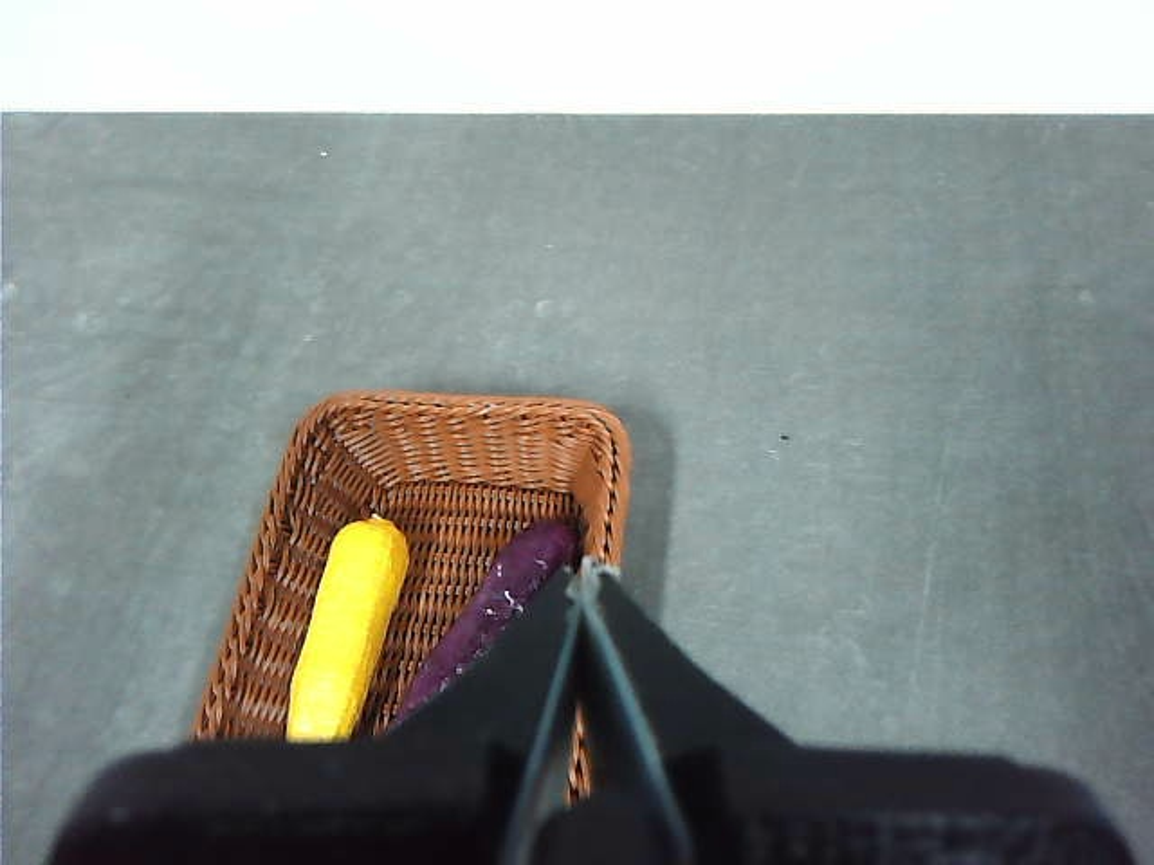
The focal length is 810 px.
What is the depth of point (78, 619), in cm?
49.0
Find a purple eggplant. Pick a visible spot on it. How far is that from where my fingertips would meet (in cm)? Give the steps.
Where the fingertips would meet: pixel (590, 586), depth ≈ 13.4 cm
Purple eggplant: pixel (485, 613), depth ≈ 41.2 cm
Forward = object depth - fingertip depth = 41.2 - 13.4 = 27.8 cm
Right of the fingertips ≈ -5.3 cm
Down from the fingertips ≈ 6.7 cm
Distance = √(forward² + right² + down²) = √(27.8² + (-5.3)² + 6.7²) = 29.1 cm
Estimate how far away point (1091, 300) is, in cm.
52.8
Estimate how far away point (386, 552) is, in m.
0.435
